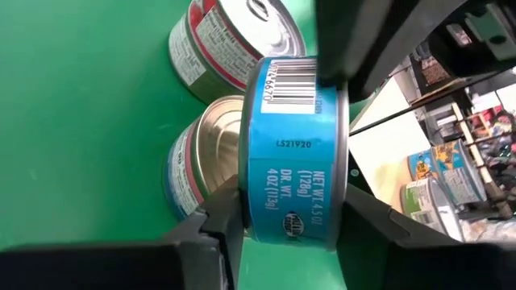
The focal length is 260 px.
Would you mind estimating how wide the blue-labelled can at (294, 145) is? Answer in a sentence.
My estimate is 3.4 centimeters.
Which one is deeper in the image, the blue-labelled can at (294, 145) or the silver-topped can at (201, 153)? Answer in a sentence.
The silver-topped can is the more distant one.
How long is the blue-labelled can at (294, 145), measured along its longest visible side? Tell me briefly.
About 6.7 centimeters, I think.
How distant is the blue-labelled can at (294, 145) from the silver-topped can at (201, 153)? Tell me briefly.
Looks like 5.6 centimeters.
